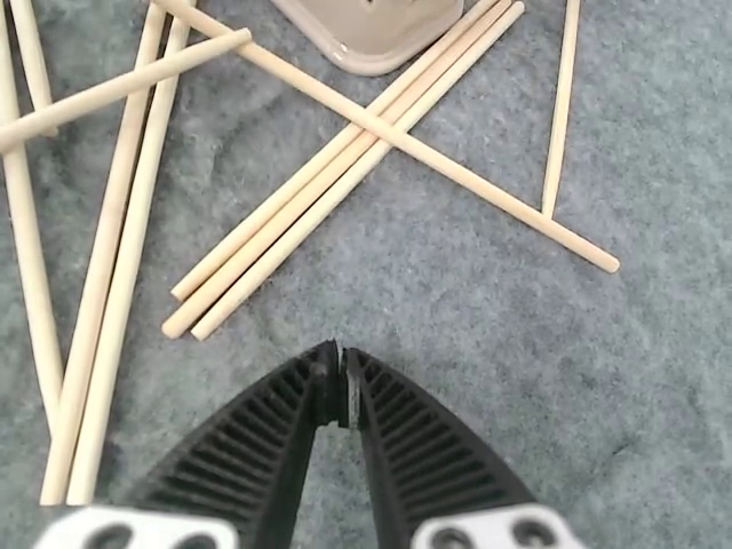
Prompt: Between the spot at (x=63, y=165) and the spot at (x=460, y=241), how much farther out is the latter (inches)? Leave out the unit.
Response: 1.2

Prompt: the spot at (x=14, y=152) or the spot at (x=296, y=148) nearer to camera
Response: spot at (x=14, y=152)

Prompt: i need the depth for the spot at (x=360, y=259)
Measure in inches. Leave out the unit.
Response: 6.8

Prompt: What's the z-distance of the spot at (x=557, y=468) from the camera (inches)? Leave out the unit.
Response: 6.6

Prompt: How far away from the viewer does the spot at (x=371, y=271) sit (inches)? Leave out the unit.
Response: 6.8

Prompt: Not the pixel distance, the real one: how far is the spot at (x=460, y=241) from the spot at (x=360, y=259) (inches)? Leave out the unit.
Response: 1.5

